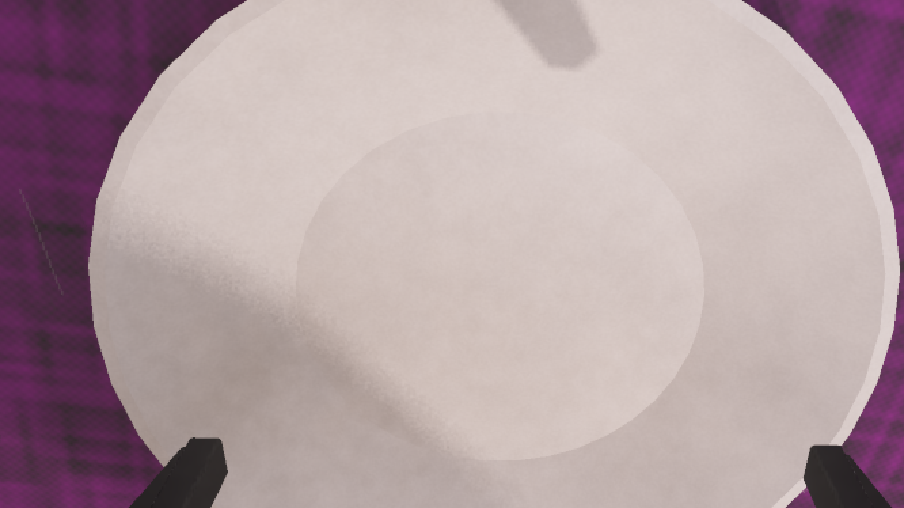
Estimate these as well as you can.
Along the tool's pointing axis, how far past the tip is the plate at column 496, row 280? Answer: Around 0.054 m.
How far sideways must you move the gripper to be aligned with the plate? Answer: Left by 0.005 m.
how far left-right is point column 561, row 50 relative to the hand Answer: Right by 0.008 m.
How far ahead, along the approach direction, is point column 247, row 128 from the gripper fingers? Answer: Around 0.039 m.
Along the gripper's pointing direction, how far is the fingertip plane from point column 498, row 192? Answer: Around 0.053 m.
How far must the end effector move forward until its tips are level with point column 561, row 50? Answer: Around 0.044 m.
